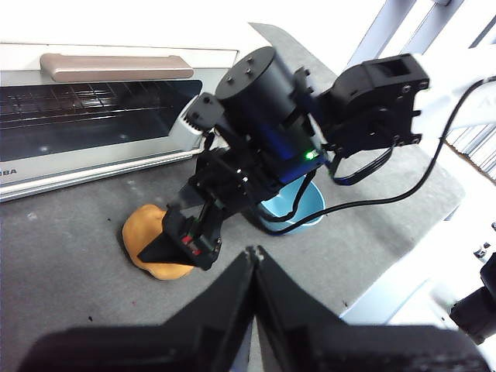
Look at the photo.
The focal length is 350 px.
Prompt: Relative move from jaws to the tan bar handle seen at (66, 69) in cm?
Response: 15.0 centimetres left, 6.0 centimetres up and 19.1 centimetres forward.

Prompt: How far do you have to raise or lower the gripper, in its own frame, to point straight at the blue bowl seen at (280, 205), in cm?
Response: It's 15.4 centimetres down in the gripper's frame.

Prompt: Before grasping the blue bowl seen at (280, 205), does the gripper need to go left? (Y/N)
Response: N.

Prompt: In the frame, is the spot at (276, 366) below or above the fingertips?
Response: The spot at (276, 366) appears below the fingertips in the frame.

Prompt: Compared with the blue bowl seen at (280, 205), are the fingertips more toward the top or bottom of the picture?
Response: The fingertips are closer to the bottom edge than the blue bowl seen at (280, 205).

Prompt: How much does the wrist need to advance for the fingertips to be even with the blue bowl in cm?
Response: 41.0 centimetres from the fingertips.

